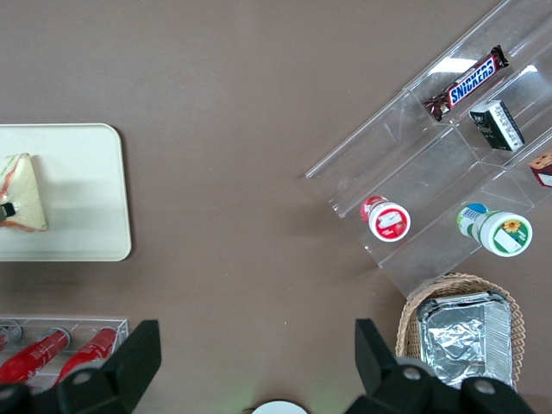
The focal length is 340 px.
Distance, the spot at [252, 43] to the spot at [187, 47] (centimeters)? About 10.8 centimeters.
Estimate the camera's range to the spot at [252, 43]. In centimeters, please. About 56.9 centimeters.
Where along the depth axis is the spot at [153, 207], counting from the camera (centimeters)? About 63.4 centimeters.
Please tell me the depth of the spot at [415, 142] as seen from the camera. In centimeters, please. About 59.7 centimeters.
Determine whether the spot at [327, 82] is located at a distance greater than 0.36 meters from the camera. Yes.
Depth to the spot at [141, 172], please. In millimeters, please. About 622 millimeters.
